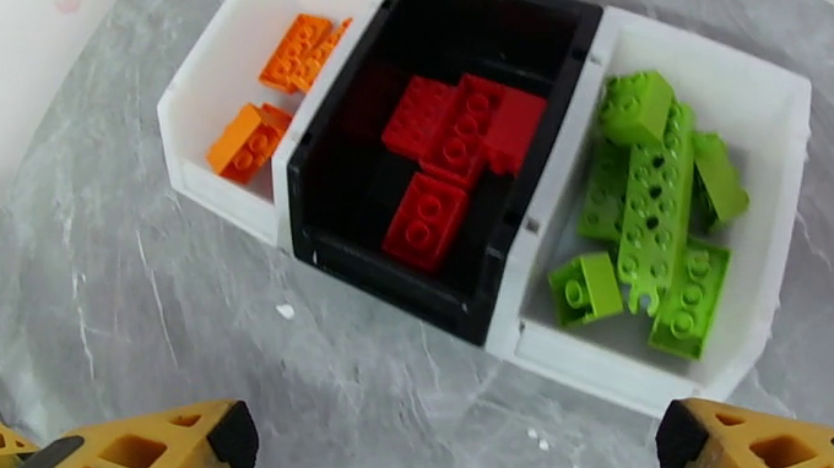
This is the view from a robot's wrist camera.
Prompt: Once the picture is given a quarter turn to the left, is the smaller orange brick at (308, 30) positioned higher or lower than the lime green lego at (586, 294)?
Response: Lower

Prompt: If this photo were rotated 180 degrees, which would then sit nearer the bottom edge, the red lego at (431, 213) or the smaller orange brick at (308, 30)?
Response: The smaller orange brick

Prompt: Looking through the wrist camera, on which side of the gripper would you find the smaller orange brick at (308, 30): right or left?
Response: Left

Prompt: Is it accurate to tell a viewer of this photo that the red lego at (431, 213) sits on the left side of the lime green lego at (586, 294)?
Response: Yes

